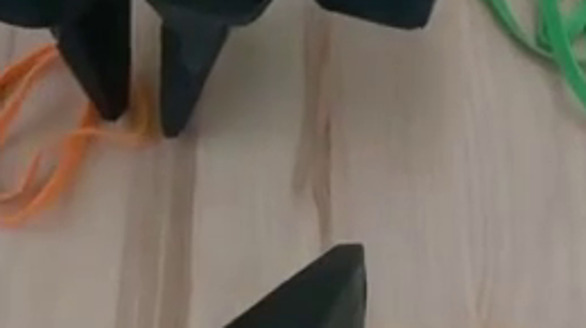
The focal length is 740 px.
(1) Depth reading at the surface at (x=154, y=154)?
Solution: About 0.269 metres.
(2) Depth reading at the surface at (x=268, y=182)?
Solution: About 0.257 metres.
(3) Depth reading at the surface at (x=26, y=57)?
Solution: About 0.287 metres.
